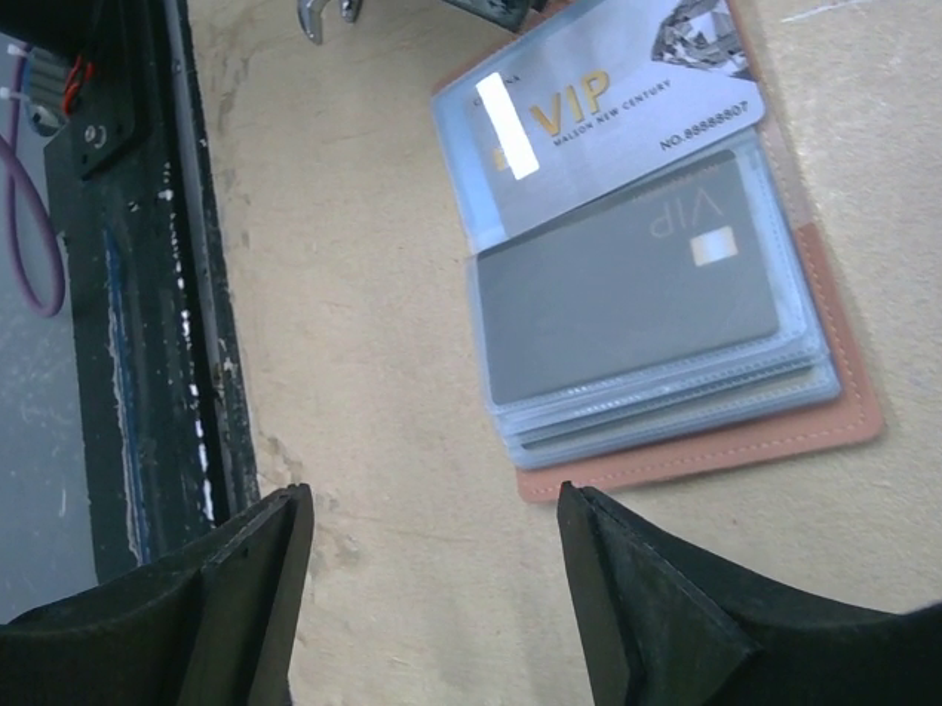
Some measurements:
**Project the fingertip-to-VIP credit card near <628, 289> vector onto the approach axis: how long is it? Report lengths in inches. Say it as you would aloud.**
Two inches.

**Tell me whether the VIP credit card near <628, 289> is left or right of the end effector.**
Right.

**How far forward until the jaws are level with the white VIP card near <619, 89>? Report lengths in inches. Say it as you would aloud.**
Four inches.

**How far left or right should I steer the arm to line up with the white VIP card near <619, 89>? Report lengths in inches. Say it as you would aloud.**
Two inches to the right.

